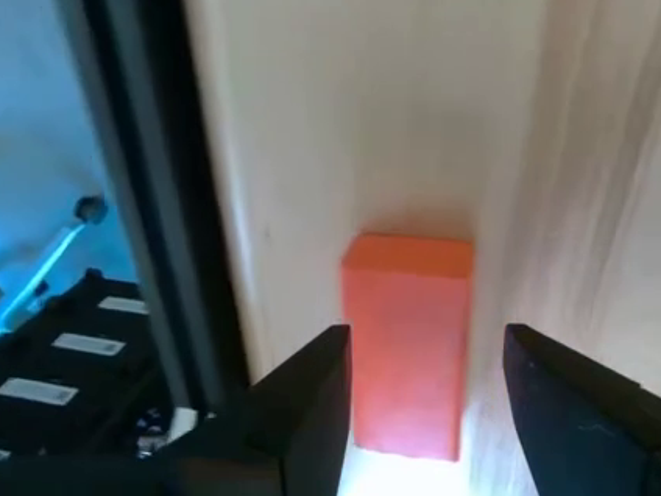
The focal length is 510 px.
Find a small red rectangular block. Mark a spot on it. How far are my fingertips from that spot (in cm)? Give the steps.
Where the fingertips would meet: pixel (437, 349), depth ≈ 10.9 cm
Small red rectangular block: pixel (407, 275), depth ≈ 10.5 cm
Ahead = object depth - fingertip depth = 10.5 - 10.9 = -0.4 cm
Right of the fingertips ≈ -0.7 cm
Down from the fingertips ≈ -1.6 cm
Distance = sqrt(ahead^2 + right^2 + down^2) = sqrt((-0.4)^2 + (-0.7)^2 + (-1.6)^2) = 1.8 cm
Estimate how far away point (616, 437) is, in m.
0.069
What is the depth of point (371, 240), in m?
0.117
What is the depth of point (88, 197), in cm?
107.8
